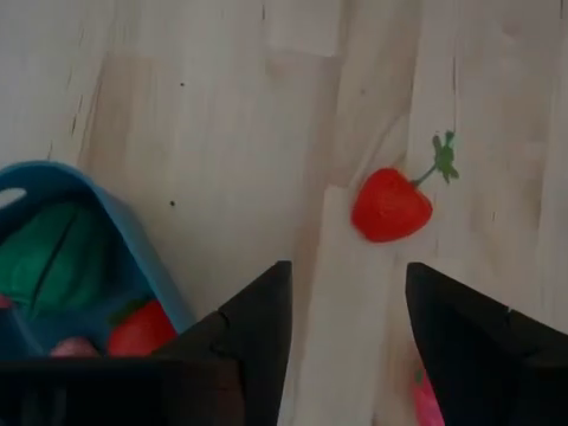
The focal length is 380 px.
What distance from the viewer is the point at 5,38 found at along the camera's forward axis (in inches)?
9.05

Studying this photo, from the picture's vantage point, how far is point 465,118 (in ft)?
0.766

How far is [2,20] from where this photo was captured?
0.756 feet

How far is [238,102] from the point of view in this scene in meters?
0.230

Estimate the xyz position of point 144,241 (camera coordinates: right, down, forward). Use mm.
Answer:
(-74, 16, 212)

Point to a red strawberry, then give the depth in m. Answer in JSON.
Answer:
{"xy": [391, 204], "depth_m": 0.199}

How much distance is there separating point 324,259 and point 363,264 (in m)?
0.024

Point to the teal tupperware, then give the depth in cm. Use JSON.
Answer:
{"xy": [156, 281], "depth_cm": 17.5}

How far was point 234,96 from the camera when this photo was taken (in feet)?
0.754

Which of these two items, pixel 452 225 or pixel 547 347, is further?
pixel 452 225

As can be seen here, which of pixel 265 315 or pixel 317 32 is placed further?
pixel 317 32

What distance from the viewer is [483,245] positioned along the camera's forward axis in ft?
0.755

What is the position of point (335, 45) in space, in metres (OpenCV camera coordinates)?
(0.032, -0.103, 0.233)

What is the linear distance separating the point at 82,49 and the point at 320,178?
15.6 centimetres

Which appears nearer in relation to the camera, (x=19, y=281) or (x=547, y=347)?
(x=547, y=347)

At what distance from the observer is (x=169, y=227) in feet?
0.739

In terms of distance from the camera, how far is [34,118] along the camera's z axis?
0.227 m

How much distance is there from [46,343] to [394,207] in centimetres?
20.3

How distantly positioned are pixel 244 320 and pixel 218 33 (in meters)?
0.207
